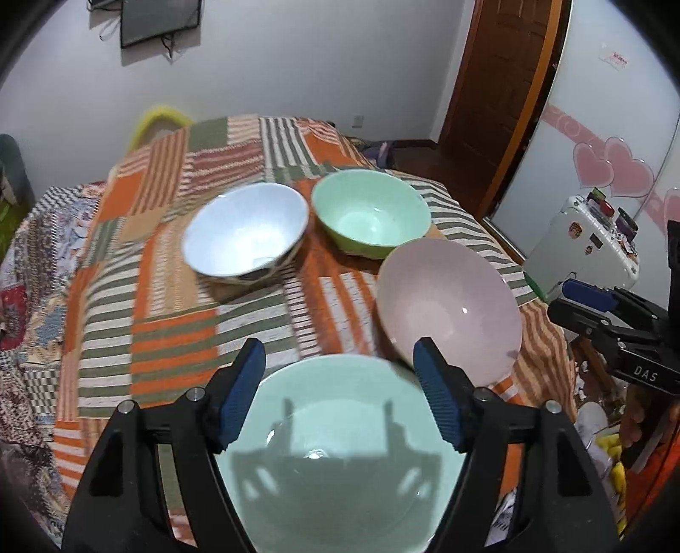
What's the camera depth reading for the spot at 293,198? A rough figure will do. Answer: about 12 inches
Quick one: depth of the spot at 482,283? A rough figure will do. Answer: about 10 inches
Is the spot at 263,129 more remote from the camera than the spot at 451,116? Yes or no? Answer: no
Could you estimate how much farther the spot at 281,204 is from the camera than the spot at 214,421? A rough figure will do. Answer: about 9 inches
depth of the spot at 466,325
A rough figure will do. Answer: about 10 inches
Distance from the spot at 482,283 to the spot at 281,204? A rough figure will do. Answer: about 10 inches
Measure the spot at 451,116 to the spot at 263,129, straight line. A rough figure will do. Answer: about 76 inches
